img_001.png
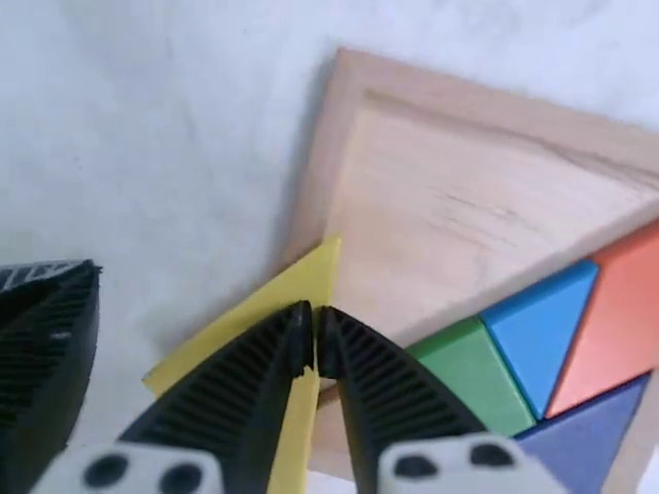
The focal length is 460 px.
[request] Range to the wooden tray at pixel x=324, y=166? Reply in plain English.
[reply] 127 mm, roughly.
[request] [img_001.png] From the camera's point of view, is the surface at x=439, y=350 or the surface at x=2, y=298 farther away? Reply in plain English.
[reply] The surface at x=439, y=350, by depth.
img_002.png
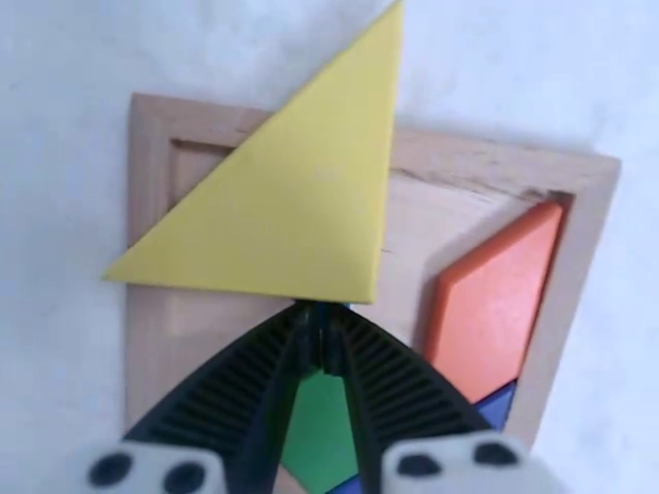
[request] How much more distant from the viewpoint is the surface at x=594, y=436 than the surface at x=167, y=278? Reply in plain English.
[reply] The surface at x=594, y=436 is farther by 28 mm.
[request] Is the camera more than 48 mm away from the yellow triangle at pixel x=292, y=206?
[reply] yes
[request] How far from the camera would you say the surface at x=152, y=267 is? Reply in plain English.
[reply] Around 115 mm.
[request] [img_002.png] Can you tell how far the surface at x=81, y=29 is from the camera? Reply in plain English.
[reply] 111 mm, roughly.
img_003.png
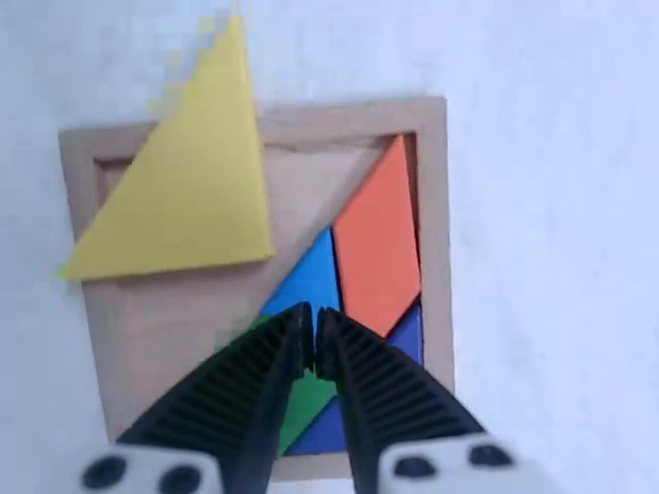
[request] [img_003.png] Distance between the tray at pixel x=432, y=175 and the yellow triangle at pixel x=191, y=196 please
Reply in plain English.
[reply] About 75 mm, straight-line.
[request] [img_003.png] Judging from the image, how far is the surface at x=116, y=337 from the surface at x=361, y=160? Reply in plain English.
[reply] ~101 mm
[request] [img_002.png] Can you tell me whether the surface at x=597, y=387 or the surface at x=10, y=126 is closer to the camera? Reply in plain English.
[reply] Should be the surface at x=10, y=126.
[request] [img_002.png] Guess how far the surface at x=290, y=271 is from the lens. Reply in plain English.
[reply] The depth is 115 mm.
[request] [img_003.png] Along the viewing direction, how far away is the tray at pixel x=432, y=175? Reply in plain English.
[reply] Depth: 144 mm.
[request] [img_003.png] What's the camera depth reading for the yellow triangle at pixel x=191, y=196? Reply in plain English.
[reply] Roughly 142 mm.
